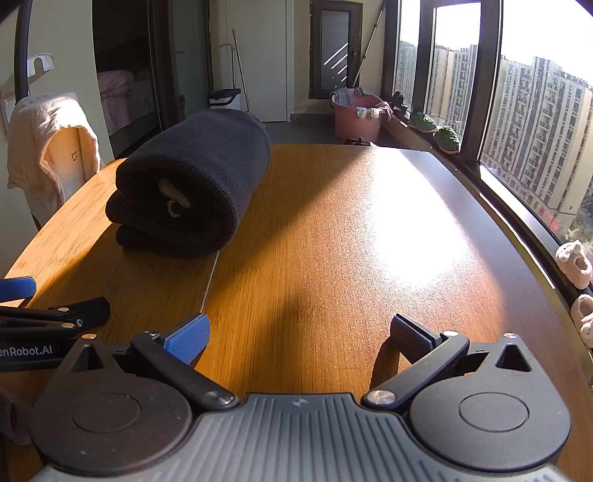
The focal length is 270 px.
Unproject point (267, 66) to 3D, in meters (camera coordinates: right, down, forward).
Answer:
(-0.280, -1.607, 2.028)

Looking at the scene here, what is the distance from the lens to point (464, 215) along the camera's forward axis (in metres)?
0.254

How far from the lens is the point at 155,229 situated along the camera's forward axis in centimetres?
19.2

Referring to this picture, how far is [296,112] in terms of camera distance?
2.398 metres

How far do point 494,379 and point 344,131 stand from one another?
6.833ft

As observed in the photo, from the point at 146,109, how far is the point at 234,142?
2421 millimetres

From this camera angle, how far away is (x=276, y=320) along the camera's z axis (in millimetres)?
162

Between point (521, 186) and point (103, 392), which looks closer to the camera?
point (103, 392)

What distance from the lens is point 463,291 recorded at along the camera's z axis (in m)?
0.176

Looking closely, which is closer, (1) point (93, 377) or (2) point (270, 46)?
(1) point (93, 377)

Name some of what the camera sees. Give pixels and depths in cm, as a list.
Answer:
- pink basin (358,115): 175.4 cm

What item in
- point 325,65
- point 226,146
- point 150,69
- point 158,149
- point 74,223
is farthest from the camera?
point 325,65

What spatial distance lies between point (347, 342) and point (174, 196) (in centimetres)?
15.6

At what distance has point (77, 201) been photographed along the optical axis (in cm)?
28.6

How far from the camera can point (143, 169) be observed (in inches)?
6.45

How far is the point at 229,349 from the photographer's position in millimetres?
147

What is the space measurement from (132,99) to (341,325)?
2.374 meters

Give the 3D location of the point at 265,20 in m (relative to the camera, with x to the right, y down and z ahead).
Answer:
(-0.283, -1.963, 1.745)
